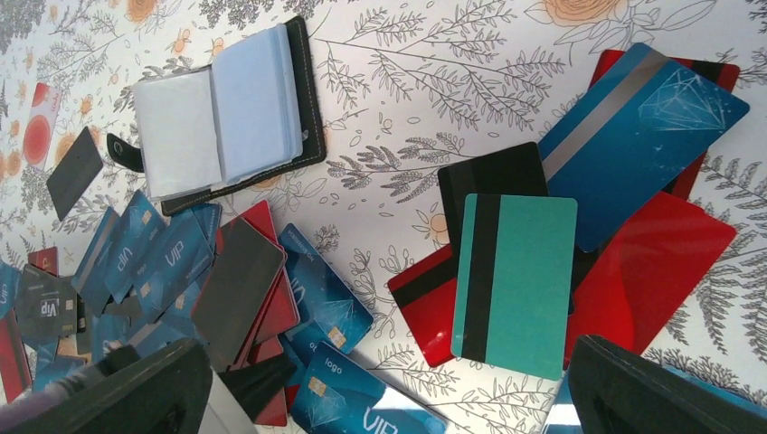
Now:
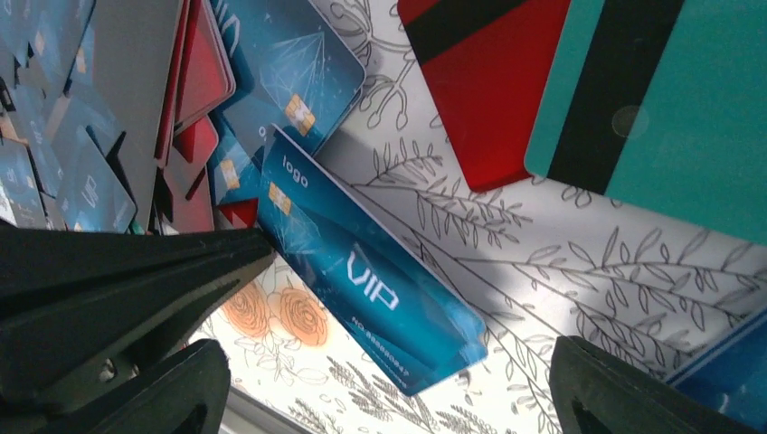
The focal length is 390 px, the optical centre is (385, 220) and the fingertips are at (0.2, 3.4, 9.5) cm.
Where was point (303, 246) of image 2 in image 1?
[330, 416]
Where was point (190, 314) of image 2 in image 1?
out of view
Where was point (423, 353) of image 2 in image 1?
out of view
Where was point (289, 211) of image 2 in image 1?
[323, 392]
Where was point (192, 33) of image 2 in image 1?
[275, 293]
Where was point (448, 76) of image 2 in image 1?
[414, 312]
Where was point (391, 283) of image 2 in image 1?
[393, 420]
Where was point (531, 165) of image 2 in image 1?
[453, 351]
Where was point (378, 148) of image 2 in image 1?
[380, 349]
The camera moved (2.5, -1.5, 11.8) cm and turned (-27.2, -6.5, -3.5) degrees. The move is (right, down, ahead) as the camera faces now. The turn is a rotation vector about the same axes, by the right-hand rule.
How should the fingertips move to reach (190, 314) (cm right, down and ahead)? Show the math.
Same point in image 1: out of view, so can't triangulate
Depth by eye ≈ 14.6 cm
Right of the camera = (x - centre x) · depth / focal length = (190 - 385) · 14.6 / 390 = -7.3 cm
Down from the camera = (y - centre y) · depth / focal length = (314 - 220) · 14.6 / 390 = 3.5 cm
From the fingertips = (right, down, depth) - fingertips = (-7.3, 3.5, 14.6) - (0.2, 3.4, 9.5) = (-7.5, 0.1, 5.1) cm
If I closed now, would that point be between the fingertips? no
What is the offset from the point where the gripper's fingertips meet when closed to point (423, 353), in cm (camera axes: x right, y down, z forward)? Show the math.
Same point in image 1: out of view, so can't triangulate
Depth by eye ≈ 11.9 cm
Right of the camera = (x - centre x) · depth / focal length = (423 - 385) · 11.9 / 390 = 1.2 cm
Down from the camera = (y - centre y) · depth / focal length = (353 - 220) · 11.9 / 390 = 4.1 cm
From the fingertips = (right, down, depth) - fingertips = (1.2, 4.1, 11.9) - (0.2, 3.4, 9.5) = (1.0, 0.7, 2.4) cm
If I closed now, would that point be between the fingertips? no
